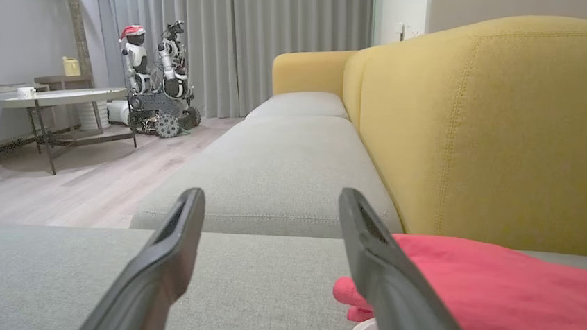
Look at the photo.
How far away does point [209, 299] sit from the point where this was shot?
1.1 feet
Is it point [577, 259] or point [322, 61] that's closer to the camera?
point [577, 259]
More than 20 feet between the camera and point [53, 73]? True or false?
false
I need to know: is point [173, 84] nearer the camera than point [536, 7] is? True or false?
false
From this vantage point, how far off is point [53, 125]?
8.7 feet
